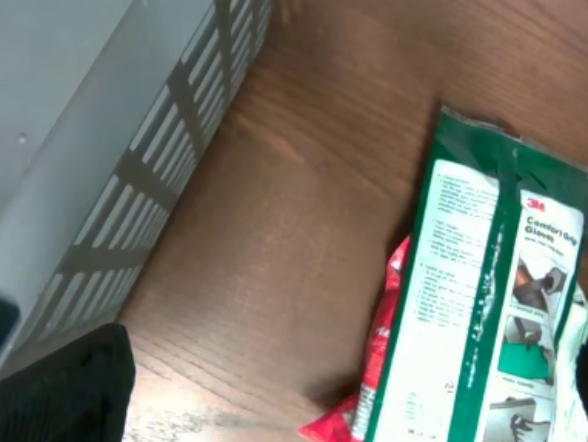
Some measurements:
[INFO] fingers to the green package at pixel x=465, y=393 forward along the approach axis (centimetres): 16.4
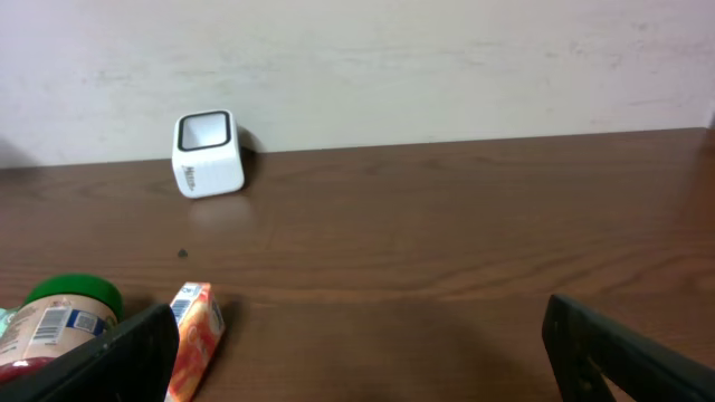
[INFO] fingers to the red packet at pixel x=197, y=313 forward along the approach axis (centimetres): 12.5
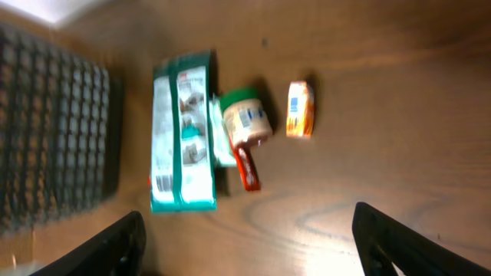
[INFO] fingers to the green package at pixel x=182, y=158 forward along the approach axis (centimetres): 31.7
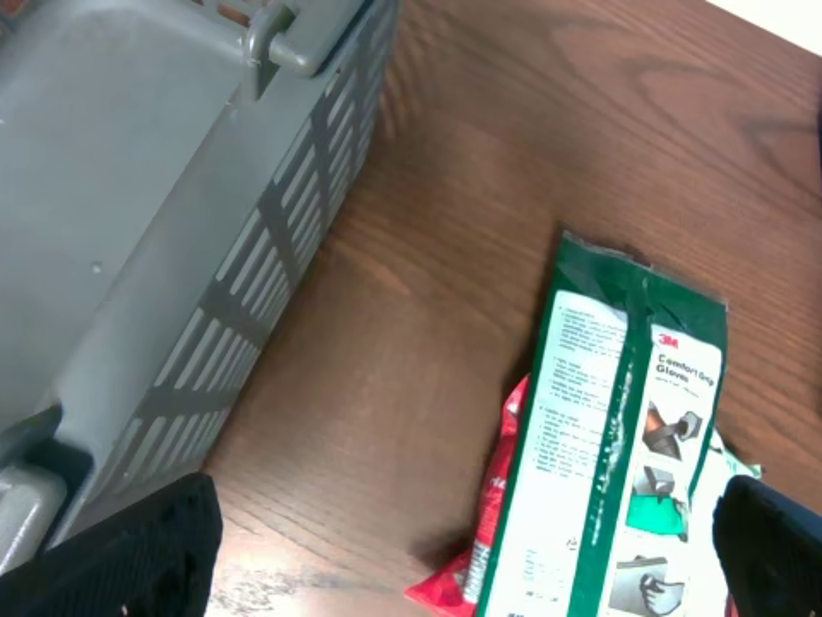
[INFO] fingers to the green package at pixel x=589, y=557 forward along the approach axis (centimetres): 16.1
